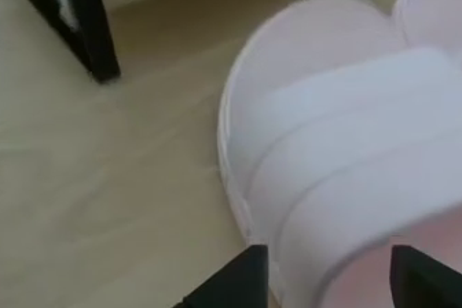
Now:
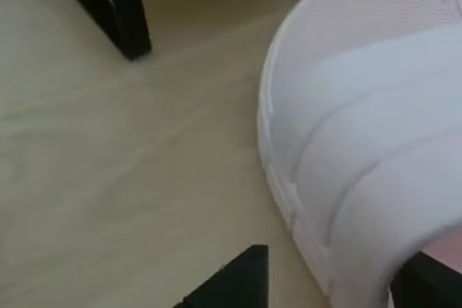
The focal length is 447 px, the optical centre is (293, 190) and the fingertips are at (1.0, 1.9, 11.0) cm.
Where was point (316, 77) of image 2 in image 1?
[268, 106]
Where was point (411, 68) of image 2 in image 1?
[350, 94]
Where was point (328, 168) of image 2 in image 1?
[276, 188]
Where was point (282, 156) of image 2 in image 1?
[237, 176]
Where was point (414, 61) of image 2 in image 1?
[353, 88]
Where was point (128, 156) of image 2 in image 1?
[97, 174]
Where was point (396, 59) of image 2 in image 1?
[337, 86]
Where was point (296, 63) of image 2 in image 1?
[252, 91]
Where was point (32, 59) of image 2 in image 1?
[7, 84]
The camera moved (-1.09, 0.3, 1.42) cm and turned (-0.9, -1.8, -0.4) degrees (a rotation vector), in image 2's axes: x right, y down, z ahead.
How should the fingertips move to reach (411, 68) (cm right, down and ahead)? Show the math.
Same point in image 1: (350, 94)
Lens distortion: small
With the camera's turn undone = (350, 94) rotated by (0.9, 1.8, 0.4) degrees = (365, 87)
Disparity in x = 365 - 411 = -46 px
Pixels from centre = 365 - 293 = 72 px
Depth = (focal length * move right - pixels from centre * move ahead) / disparity = (447 * (-1.09) - 72 * 1.42) / (-46) = (-487.23 - 102.24) / (-46) = -589.47 / (-46) = 12.8 cm
Right of the camera = (x - centre x) * depth / focal length = (411 - 293) * 12.8 / 447 = 3.4 cm
Down from the camera = (y - centre y) * depth / focal length = (68 - 190) * 12.8 / 447 = -3.5 cm
Offset = (right, down, depth) - fingertips = (3.4, -3.5, 12.8) - (1.0, 1.9, 11.0) = (2.4, -5.4, 1.8) cm
Is that point where the fingertips would close? no
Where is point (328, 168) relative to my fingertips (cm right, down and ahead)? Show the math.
Same point in image 1: (276, 188)
Lens distortion: small
With the camera's turn undone = (276, 188) rotated by (0.9, 1.8, 0.4) degrees = (290, 181)
Disparity in x = 290 - 328 = -38 px
Pixels from centre = 290 - 293 = -3 px
Depth = (focal length * move right - pixels from centre * move ahead) / disparity = (447 * (-1.09) - (-3) * 1.42) / (-38) = (-487.23 - (-4.26)) / (-38) = -482.97 / (-38) = 12.7 cm
Right of the camera = (x - centre x) * depth / focal length = (328 - 293) * 12.7 / 447 = 1.0 cm
Down from the camera = (y - centre y) * depth / focal length = (168 - 190) * 12.7 / 447 = -0.6 cm
Offset = (right, down, depth) - fingertips = (1.0, -0.6, 12.7) - (1.0, 1.9, 11.0) = (0.0, -2.5, 1.7) cm
Is that point where the fingertips would close? no
